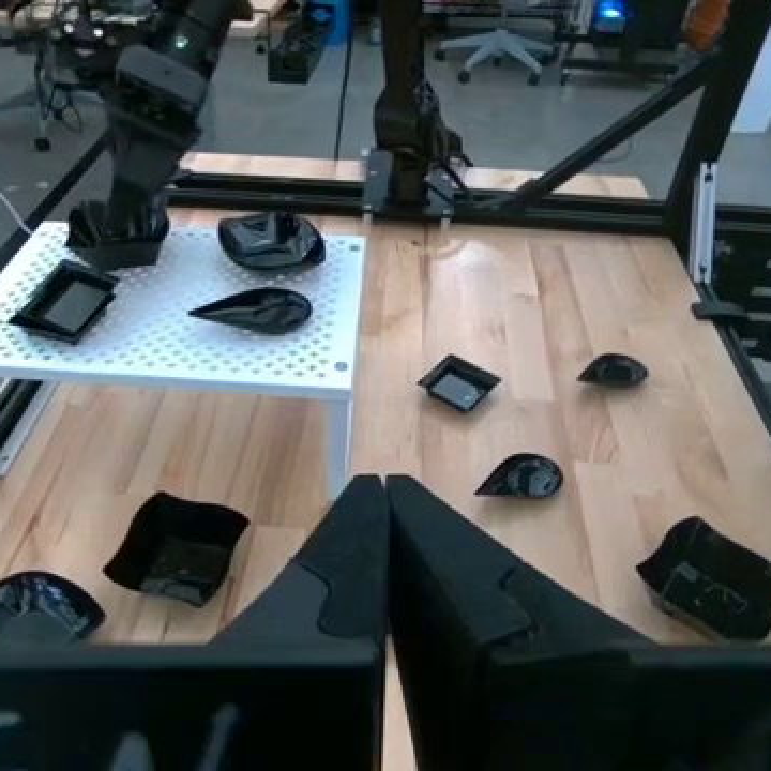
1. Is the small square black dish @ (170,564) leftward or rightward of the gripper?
Left for the small square black dish @ (170,564).
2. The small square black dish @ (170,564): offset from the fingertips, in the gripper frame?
Shift 0.128 m left, 0.245 m down and 0.350 m forward.
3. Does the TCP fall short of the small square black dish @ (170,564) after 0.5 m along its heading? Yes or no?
no
